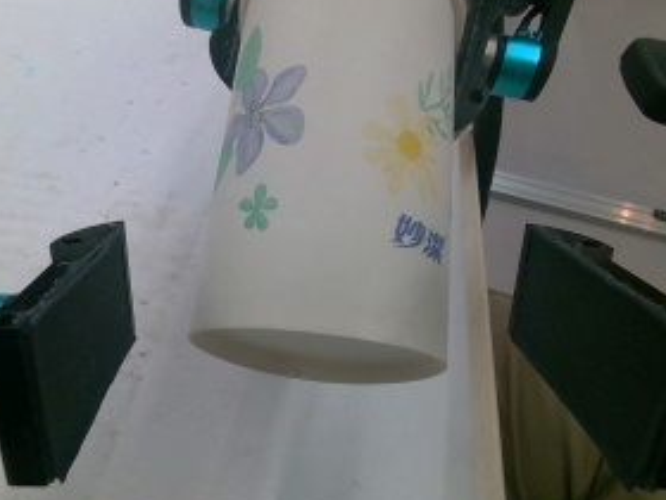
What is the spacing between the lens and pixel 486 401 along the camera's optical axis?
232 mm

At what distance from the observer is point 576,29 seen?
1906 millimetres

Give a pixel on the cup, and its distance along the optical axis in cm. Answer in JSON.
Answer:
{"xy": [338, 165], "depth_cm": 9.8}

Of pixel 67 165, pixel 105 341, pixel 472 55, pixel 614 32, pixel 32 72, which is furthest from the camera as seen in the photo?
pixel 614 32

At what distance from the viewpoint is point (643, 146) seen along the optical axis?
144.4 cm

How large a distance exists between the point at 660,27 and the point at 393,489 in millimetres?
2322

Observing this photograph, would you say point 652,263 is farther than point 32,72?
Yes

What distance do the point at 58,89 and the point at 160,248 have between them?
16.6 cm

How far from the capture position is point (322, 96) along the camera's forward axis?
0.10 m

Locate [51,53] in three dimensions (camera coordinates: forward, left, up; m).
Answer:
(0.361, 0.210, 0.146)

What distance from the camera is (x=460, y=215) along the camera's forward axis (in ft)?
1.01

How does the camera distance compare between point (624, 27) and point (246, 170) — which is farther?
point (624, 27)

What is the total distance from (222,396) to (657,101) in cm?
31.1

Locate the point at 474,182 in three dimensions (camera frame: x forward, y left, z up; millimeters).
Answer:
(328, -86, 42)

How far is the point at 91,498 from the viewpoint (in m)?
0.18

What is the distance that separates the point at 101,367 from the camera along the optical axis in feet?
0.28

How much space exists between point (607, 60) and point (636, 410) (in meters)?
1.99

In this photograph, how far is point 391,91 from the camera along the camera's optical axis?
10.5cm
